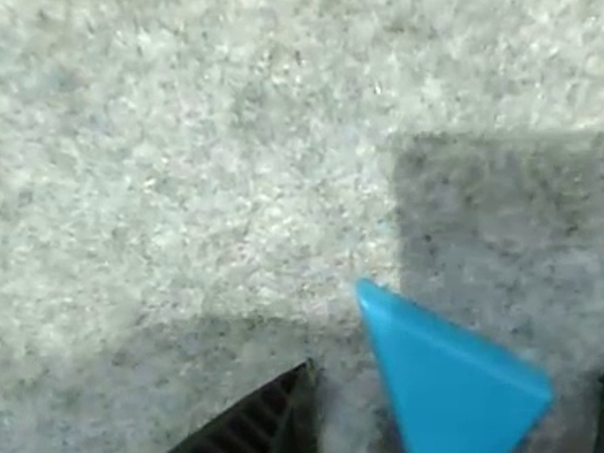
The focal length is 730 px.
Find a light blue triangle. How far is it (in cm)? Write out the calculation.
Location: (465, 398)
Edges: (394, 413), (538, 368)
Apparent span = √((538 − 394)² + (413 − 368)²) = 151 px
True span ≈ 2.3 cm
Depth = focal length × true span ÷ apparent span = 730 × 2.3 ÷ 151 = 11.1 cm
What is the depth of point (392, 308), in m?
0.107
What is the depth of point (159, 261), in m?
0.109
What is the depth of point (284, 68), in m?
0.099
